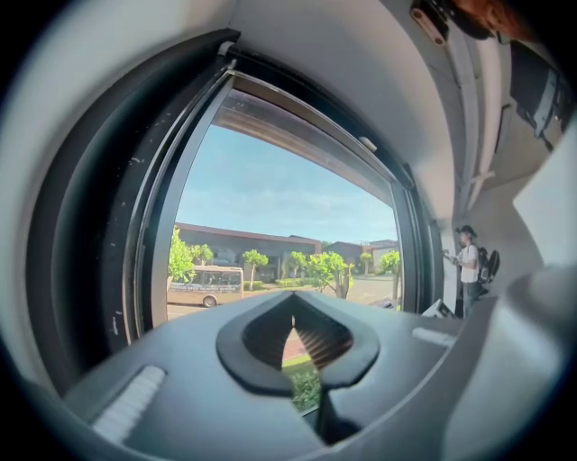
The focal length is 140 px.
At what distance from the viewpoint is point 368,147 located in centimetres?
29.2

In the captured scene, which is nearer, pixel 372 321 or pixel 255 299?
pixel 372 321

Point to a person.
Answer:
[465,266]

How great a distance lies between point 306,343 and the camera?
0.286 ft

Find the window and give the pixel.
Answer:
(270, 208)

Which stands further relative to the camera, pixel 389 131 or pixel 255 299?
pixel 389 131

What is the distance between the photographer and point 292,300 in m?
0.096

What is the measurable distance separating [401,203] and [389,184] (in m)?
0.107

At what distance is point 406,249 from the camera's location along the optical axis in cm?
46.9

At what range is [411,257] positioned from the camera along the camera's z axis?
44.4 centimetres

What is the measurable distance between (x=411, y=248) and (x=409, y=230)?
0.077 metres

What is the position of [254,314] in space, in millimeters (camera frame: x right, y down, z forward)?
(-19, 49, 69)

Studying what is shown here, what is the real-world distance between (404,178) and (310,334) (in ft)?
2.044

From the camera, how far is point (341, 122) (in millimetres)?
237

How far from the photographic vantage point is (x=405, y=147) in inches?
16.46

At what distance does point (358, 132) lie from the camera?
10.40 inches

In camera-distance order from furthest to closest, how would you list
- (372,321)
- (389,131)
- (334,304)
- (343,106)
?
(389,131) → (343,106) → (334,304) → (372,321)

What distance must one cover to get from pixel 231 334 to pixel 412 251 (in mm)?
666

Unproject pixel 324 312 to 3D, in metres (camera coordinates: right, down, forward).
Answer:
(0.020, 0.049, 0.070)
